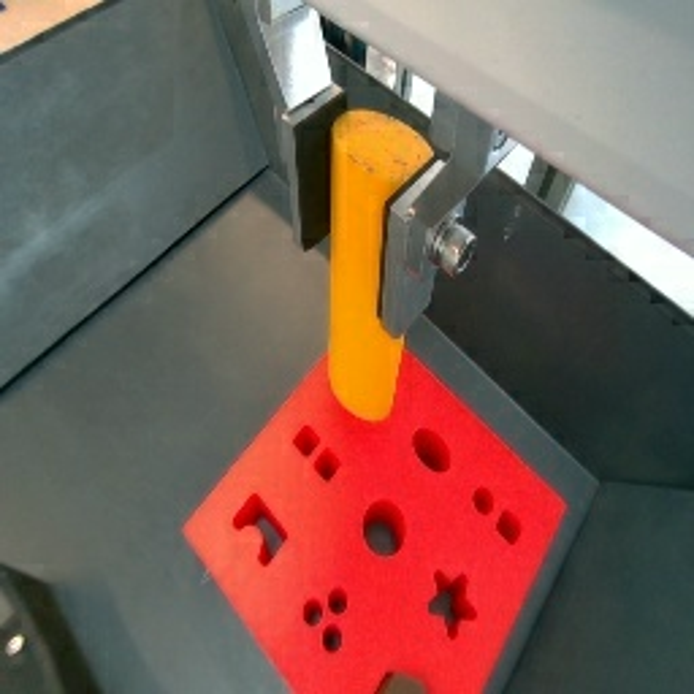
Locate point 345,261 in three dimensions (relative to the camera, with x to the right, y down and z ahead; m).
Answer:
(0.002, -0.022, 0.148)

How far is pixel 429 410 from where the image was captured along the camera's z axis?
0.393 meters

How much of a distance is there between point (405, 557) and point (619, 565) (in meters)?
0.183

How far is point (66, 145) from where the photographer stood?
1.523 ft

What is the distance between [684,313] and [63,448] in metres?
0.557

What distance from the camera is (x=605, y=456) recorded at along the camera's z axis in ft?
1.327

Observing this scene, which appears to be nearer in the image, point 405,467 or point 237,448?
point 405,467

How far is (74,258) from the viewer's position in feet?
1.540

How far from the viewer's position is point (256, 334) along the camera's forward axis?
1.577 ft

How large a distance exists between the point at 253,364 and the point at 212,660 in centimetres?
21.5

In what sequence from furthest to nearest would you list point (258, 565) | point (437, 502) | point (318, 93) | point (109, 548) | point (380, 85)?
point (380, 85) > point (109, 548) > point (437, 502) > point (258, 565) > point (318, 93)

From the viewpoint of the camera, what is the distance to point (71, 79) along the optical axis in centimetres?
46.6

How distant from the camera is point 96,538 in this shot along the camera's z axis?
0.388 meters

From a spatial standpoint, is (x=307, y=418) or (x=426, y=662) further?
(x=307, y=418)

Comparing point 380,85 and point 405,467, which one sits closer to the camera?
point 405,467

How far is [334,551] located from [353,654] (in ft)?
0.188

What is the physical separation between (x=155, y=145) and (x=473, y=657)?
1.712 ft

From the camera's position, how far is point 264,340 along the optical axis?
0.477 meters

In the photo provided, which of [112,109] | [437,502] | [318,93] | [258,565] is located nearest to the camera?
[318,93]

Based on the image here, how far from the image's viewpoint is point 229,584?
0.329 m

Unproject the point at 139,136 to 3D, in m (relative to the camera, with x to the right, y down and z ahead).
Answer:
(-0.239, -0.189, 0.502)

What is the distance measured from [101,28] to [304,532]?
477 mm

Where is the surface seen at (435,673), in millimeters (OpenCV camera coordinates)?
(70, 180, 307)
